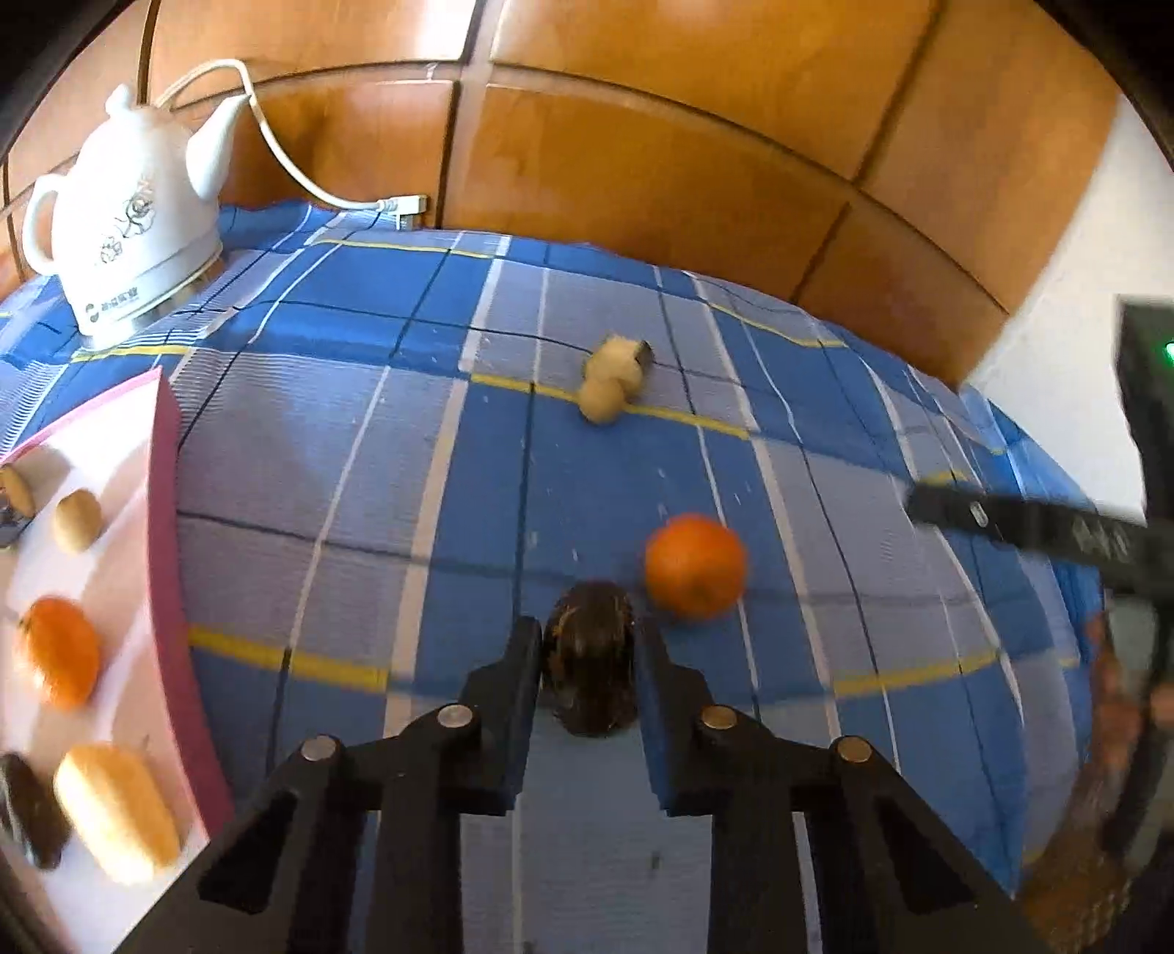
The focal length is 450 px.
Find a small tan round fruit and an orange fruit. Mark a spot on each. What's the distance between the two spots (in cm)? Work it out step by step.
Small tan round fruit: at (601, 395), depth ~ 22.1 cm
Orange fruit: at (695, 561), depth ~ 15.4 cm
Difference in the image plane ~ 8.1 cm
Depth difference = 22.1 - 15.4 = 6.7 cm
Distance = sqrt(difference in the image plane**2 + depth difference**2) = sqrt(8.1**2 + 6.7**2) = 10.5 cm
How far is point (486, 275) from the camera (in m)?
0.29
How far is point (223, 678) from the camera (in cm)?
10.8
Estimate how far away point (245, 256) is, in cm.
25.6
